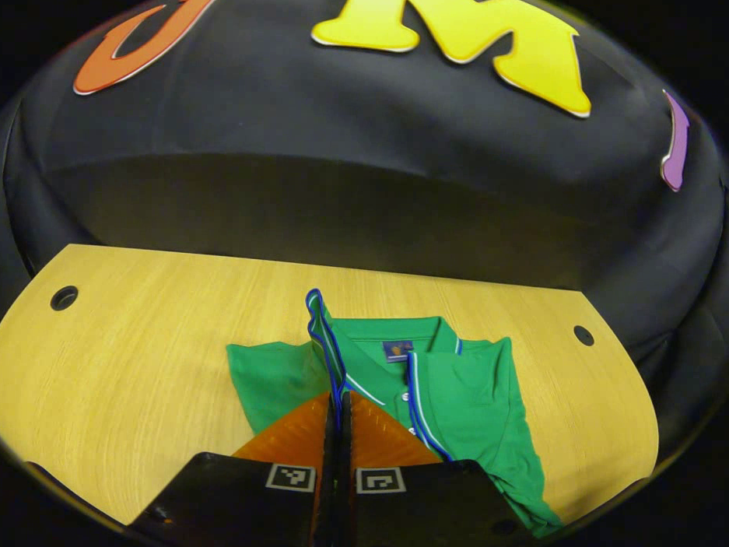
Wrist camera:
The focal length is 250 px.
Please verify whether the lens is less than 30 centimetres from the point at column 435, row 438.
yes
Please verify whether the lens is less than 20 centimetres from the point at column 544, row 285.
no
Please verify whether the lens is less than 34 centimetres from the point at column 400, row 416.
yes
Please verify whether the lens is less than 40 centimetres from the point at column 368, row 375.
yes
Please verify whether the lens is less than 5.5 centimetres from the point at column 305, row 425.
no
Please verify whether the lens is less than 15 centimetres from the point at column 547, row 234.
no
